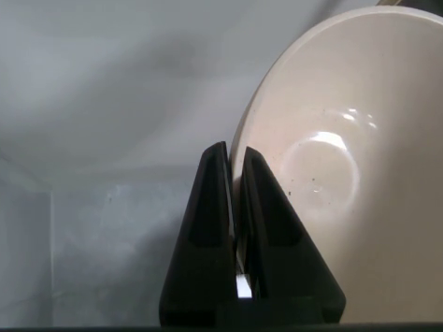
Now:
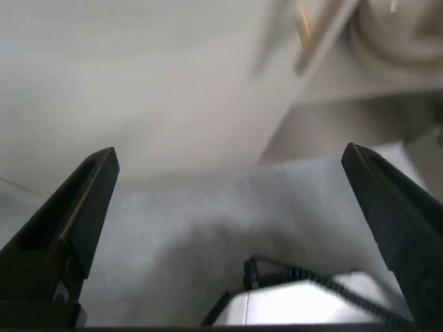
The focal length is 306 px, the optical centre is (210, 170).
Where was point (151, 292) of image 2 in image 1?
[133, 279]
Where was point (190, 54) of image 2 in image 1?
[220, 66]
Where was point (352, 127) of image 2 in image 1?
hidden
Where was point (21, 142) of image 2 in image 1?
[42, 128]
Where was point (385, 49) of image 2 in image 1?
hidden
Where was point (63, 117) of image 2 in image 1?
[92, 108]
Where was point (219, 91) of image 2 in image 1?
[232, 97]
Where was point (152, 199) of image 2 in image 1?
[137, 191]
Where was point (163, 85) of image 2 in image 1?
[188, 88]
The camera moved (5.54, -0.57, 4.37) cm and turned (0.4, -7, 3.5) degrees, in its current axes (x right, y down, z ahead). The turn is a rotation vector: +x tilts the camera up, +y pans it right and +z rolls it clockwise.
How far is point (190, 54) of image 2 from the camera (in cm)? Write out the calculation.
Same point in image 1: (220, 66)
Lens distortion: small
Without the rotation = (220, 66) rotated by (-0.4, 7, -3.5) degrees = (251, 66)
Shift in x = 251 − 190 = 61 px
Pixels from centre = 251 − 210 = 41 px
Depth = (focal length × move right − pixels from centre × move ahead) / shift = (306 × 5.54 − 41 × 4.37) / 61 = (1695.24 − 179.17) / 61 = 1516.07 / 61 = 24.9 cm
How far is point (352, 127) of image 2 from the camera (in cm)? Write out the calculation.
Same point in image 1: hidden, so can't triangulate
Estimated depth ≈ 69.5 cm
